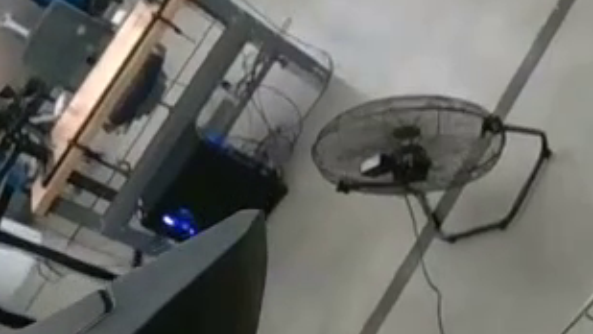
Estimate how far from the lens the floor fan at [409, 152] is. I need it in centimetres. 174.4cm from the camera.
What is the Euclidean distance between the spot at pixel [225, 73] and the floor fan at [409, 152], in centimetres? Approximately 163.5cm.
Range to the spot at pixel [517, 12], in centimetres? That's 229.3cm.
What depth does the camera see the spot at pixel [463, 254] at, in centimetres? 194.1cm, roughly.
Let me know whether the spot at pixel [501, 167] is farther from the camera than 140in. No
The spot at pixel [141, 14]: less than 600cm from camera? Yes
